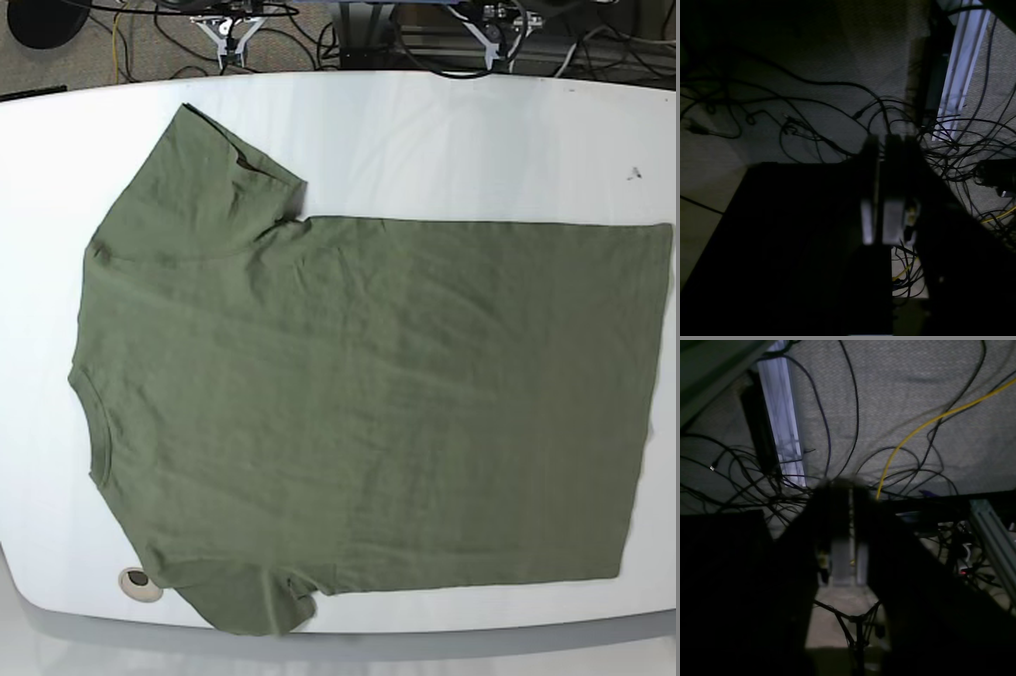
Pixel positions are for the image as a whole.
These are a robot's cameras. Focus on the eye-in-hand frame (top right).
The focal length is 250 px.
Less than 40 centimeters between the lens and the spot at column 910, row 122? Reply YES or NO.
NO
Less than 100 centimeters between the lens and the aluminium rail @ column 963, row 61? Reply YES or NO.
YES
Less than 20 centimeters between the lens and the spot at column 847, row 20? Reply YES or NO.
NO
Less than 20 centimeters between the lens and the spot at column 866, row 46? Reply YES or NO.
NO
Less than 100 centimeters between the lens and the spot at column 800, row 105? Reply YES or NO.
YES
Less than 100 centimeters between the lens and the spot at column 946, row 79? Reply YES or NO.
YES
